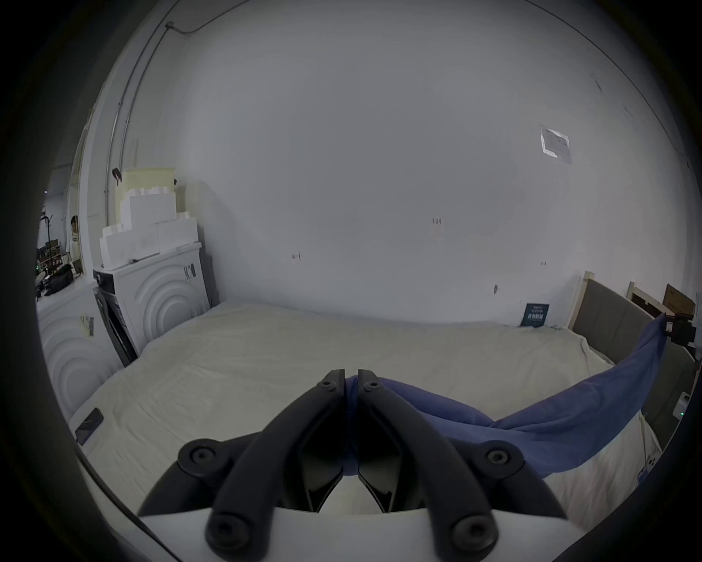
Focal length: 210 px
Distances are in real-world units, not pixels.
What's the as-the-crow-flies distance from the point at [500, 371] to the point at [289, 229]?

42.2 inches

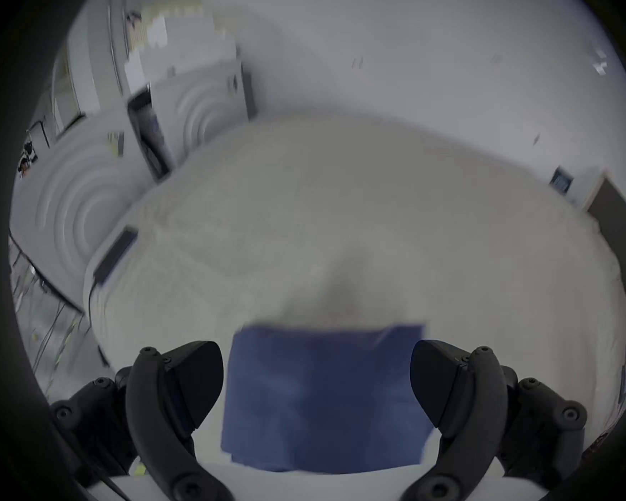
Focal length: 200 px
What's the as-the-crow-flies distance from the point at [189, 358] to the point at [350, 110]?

45.4 inches

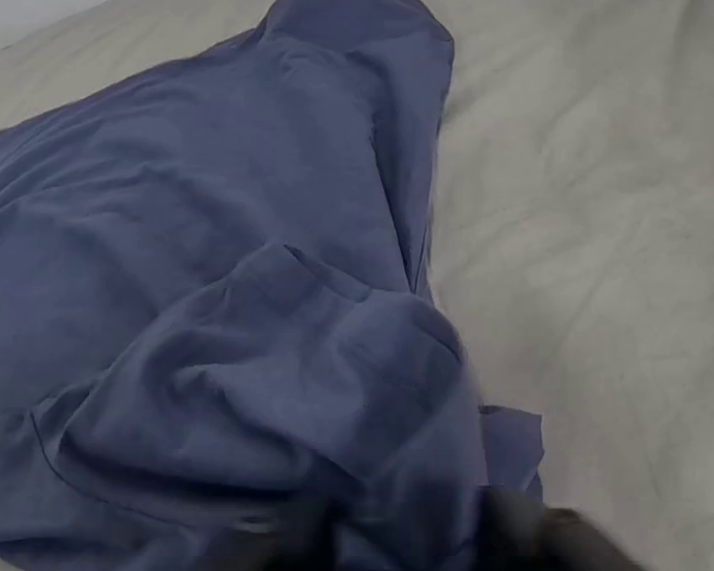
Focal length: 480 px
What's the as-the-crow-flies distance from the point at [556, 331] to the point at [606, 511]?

2.9 inches

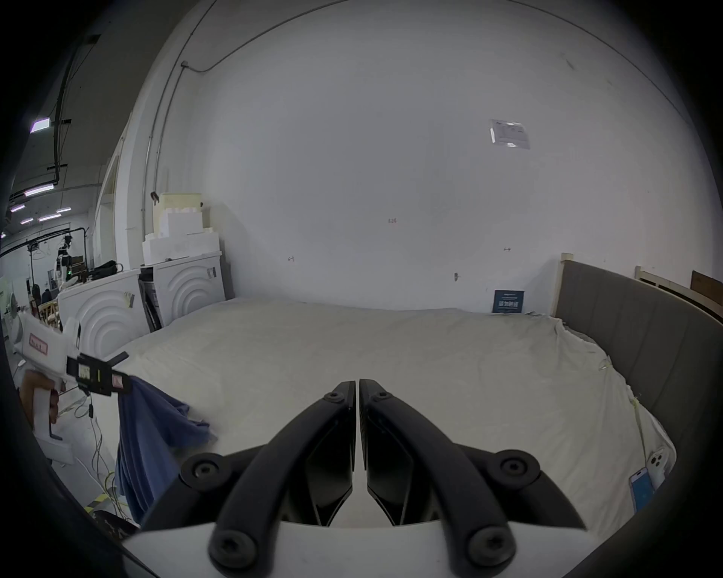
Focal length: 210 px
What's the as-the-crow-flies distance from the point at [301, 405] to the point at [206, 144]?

88.7 inches

